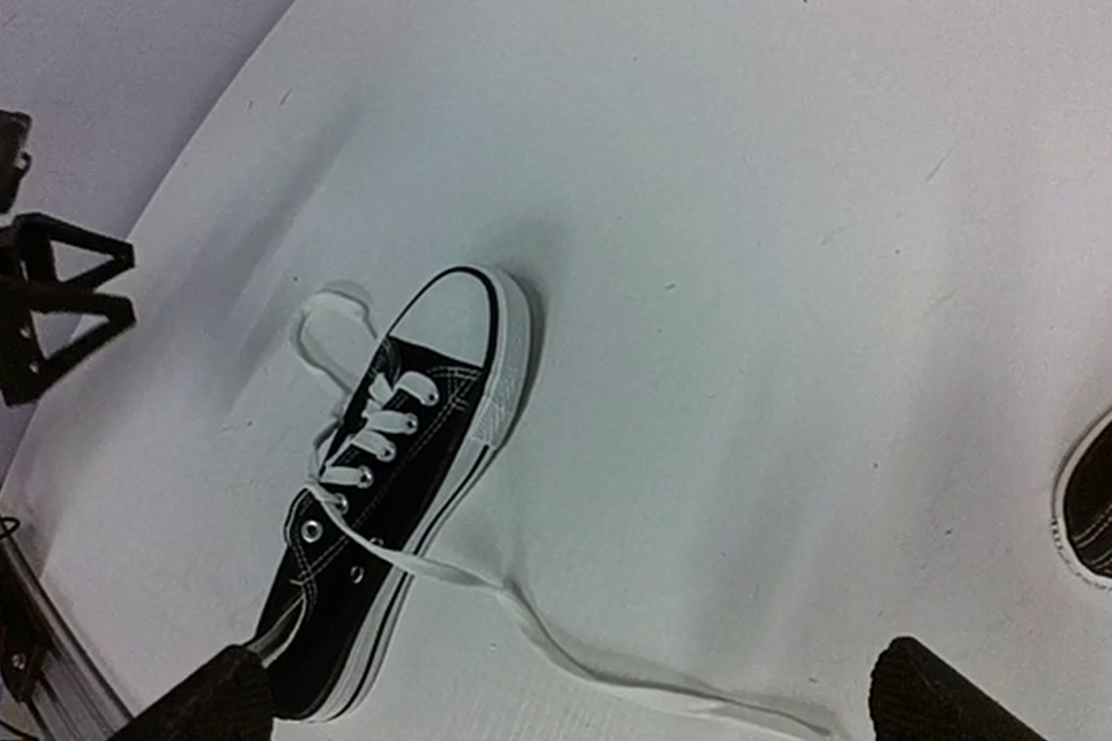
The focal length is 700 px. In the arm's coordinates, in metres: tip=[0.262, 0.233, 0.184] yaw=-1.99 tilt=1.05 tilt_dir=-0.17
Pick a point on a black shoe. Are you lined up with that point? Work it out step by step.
Black shoe: pixel (426, 420)
Spot straight below the gripper: (765, 693)
Error right in the picture ≈ -0.137 m
Error up in the picture ≈ 0.126 m
Picture right, in the arm's axes = (cos(yaw), sin(yaw)) = (cos(-1.99), sin(-1.99)) = (-0.407, -0.913)
Picture up, in the arm's axes = (-sin(yaw), cos(yaw)) = (0.913, -0.407)
Move = error right × picture right + error up × picture up = -0.137 × (-0.407, -0.913) + 0.126 × (0.913, -0.407) = (0.171, 0.074) m
Target = tip + move = (0.262, 0.233) + (0.171, 0.074) = (0.433, 0.307) m
Length of the move = √(0.171² + 0.074²) = 0.186 m
Lined up (within 0.02 m)? 0.186 ≥ 0.02, so no
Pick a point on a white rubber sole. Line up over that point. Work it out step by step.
White rubber sole: pixel (497, 406)
Spot straight below the gripper: (765, 693)
Error right in the picture ≈ -0.109 m
Error up in the picture ≈ 0.136 m
Picture right, in the arm's axes = (cos(yaw), sin(yaw)) = (cos(-1.99), sin(-1.99)) = (-0.407, -0.913)
Picture up, in the arm's axes = (-sin(yaw), cos(yaw)) = (0.913, -0.407)
Move = error right × picture right + error up × picture up = -0.109 × (-0.407, -0.913) + 0.136 × (0.913, -0.407) = (0.169, 0.044) m
Target = tip + move = (0.262, 0.233) + (0.169, 0.044) = (0.431, 0.277) m
Length of the move = √(0.169² + 0.044²) = 0.175 m
Lined up already (within 0.02 m)? 0.175 ≥ 0.02, so no
